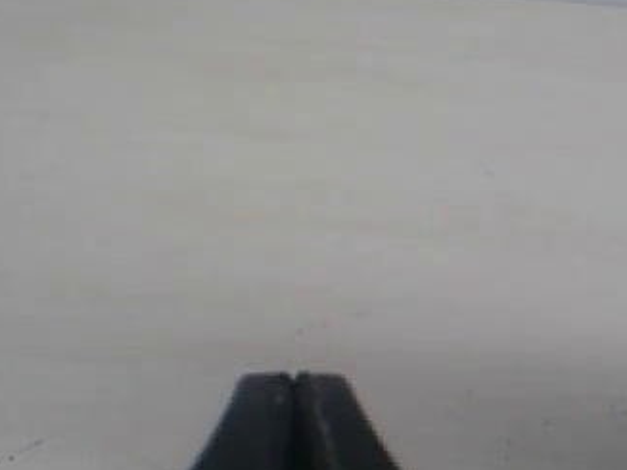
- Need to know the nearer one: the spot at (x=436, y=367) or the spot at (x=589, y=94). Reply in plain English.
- Pretty sure it's the spot at (x=436, y=367).
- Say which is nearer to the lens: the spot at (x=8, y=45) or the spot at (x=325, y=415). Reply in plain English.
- The spot at (x=325, y=415) is the nearer one.
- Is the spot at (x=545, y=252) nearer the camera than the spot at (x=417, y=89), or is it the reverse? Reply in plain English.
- The nearer one is the spot at (x=545, y=252).
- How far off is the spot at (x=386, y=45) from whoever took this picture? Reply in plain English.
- Around 58.7 centimeters.
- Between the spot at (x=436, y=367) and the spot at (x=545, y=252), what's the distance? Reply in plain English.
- Around 9.5 centimeters.
